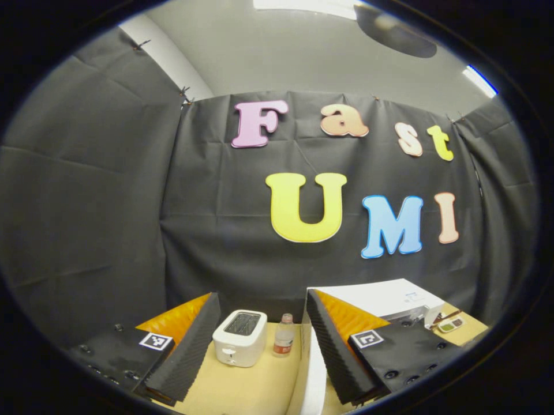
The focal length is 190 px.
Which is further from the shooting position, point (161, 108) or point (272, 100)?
point (272, 100)

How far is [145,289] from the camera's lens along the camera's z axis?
0.569 m

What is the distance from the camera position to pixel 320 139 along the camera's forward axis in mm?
854

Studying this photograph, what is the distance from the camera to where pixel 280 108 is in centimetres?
90.0

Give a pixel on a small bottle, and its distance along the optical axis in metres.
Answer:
(284, 340), 0.429 metres

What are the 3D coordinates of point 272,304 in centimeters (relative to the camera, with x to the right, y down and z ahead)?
(-1.3, 46.9, 69.2)

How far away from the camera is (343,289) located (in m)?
0.582

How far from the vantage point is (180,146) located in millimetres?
853

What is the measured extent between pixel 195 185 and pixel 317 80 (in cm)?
221.5

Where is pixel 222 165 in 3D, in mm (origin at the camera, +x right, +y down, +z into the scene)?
(-261, -232, 845)

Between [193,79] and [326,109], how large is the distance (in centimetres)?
188.1

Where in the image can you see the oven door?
(317, 375)

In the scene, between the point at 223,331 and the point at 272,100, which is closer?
the point at 223,331

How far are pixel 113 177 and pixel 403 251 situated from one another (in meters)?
1.303

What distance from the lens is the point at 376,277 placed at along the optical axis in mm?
718

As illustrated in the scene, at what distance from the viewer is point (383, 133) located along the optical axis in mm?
829

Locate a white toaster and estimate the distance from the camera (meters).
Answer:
[240, 338], 0.391 meters

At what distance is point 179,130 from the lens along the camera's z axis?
2.867 feet

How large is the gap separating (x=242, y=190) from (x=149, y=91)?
2.570 ft

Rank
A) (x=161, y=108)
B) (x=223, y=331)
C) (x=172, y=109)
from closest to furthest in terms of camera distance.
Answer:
(x=223, y=331), (x=161, y=108), (x=172, y=109)

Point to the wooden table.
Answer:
(251, 392)
